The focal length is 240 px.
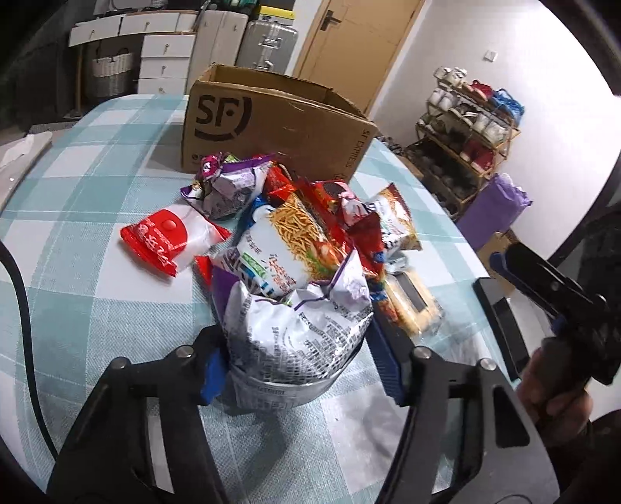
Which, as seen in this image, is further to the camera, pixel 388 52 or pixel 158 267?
pixel 388 52

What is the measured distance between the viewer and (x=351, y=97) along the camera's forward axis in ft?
7.12

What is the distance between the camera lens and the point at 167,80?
3.847 ft

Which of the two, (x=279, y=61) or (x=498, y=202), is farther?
(x=279, y=61)

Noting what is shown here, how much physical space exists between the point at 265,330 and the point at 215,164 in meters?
0.19

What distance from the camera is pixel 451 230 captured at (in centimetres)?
41.4

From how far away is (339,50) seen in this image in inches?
67.28

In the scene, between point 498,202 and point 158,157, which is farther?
point 498,202

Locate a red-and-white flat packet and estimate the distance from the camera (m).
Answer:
(167, 240), 0.174 m

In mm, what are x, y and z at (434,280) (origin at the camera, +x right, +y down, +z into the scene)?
(178, 51, 288)

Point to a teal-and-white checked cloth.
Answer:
[97,217]

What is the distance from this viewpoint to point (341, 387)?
164 millimetres

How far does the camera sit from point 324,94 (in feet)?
1.29

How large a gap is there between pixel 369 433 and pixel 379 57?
277.1cm

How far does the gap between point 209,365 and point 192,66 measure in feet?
5.92

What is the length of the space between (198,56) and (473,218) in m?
2.11

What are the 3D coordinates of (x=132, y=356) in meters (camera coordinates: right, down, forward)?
(-0.122, 0.081, 0.124)

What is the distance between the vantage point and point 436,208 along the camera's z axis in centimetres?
45.4

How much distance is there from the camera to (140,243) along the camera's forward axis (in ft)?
0.55
